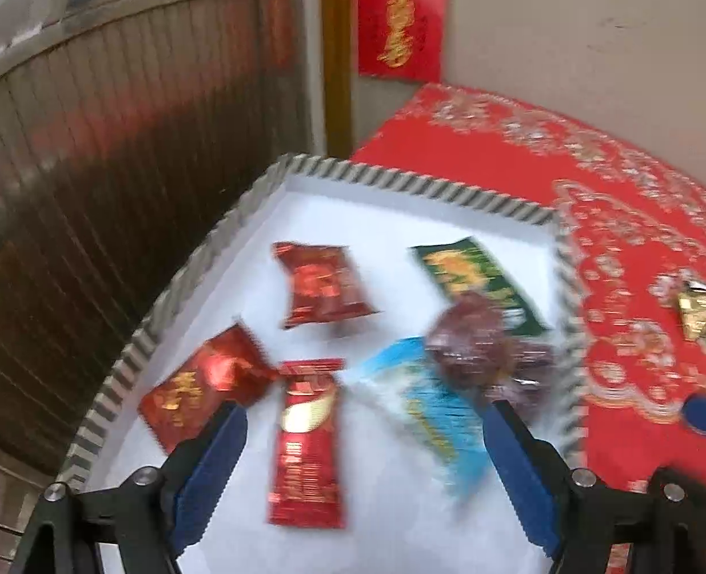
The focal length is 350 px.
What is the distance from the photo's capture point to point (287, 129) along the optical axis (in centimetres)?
58.9

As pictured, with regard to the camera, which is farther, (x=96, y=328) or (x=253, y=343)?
(x=96, y=328)

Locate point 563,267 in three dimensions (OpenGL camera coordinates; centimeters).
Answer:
(13.6, 1.5, -19.9)

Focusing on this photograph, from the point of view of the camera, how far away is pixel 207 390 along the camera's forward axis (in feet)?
0.501

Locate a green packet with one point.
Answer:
[479, 285]

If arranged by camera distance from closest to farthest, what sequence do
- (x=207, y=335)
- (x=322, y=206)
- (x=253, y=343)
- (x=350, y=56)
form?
(x=253, y=343) → (x=207, y=335) → (x=322, y=206) → (x=350, y=56)

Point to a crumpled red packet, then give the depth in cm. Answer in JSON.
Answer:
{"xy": [202, 388], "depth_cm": 15.4}

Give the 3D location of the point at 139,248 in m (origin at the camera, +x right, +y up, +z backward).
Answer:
(-0.254, 0.051, -0.363)

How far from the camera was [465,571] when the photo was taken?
113 mm

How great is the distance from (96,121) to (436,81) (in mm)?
563

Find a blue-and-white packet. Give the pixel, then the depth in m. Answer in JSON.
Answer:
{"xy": [425, 411], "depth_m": 0.146}

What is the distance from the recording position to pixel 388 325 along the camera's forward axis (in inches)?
8.04

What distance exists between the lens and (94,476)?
125mm

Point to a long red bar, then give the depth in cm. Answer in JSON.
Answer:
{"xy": [306, 442], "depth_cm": 14.9}

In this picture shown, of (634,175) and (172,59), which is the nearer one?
(172,59)

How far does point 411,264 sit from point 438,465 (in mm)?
136

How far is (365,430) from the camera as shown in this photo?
16.3 cm

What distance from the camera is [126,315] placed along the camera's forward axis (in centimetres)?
36.4

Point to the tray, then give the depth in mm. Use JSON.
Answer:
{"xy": [402, 179], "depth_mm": 256}

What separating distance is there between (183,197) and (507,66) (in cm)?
58.6

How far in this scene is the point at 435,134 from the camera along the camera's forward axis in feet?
1.292

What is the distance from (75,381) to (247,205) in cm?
29.5
